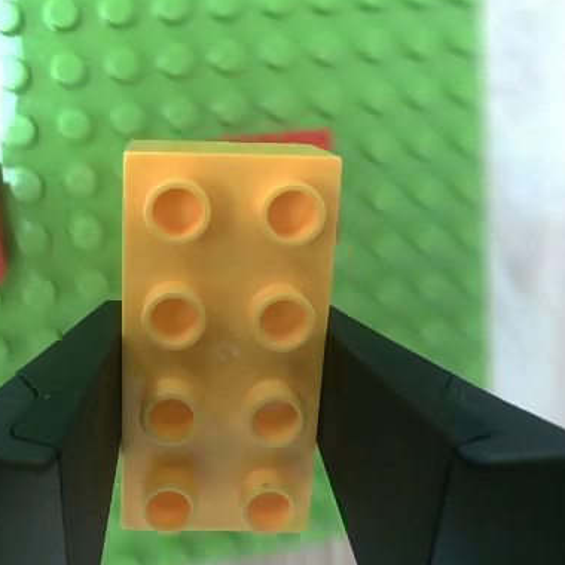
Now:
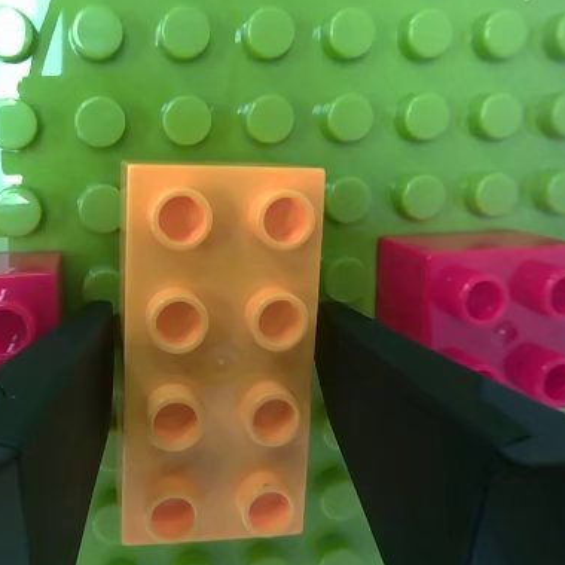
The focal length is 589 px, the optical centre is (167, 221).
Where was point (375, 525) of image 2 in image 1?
on the gripper
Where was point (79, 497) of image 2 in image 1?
on the gripper
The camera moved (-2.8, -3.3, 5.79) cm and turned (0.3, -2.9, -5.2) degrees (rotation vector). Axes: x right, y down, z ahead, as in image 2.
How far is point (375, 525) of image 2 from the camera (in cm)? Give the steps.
In image 1: it moves with the camera, so can't triangulate
Estimated depth: about 8.3 cm
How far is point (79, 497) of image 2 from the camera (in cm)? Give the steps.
In image 1: it moves with the camera, so can't triangulate
Estimated depth: about 8.2 cm
